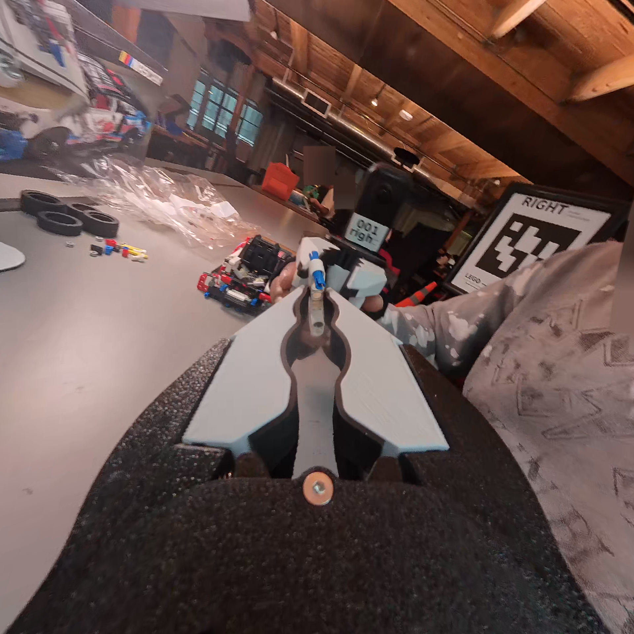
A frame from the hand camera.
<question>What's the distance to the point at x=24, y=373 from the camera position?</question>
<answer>18.3cm, roughly.</answer>
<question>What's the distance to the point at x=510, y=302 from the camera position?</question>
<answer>38.5cm, roughly.</answer>
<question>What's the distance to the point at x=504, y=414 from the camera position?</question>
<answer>27.3cm, roughly.</answer>
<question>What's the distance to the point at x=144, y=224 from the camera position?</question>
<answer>49.7cm, roughly.</answer>
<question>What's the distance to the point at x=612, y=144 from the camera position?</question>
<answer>339.0cm, roughly.</answer>
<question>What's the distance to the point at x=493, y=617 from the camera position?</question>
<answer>3.8cm, roughly.</answer>
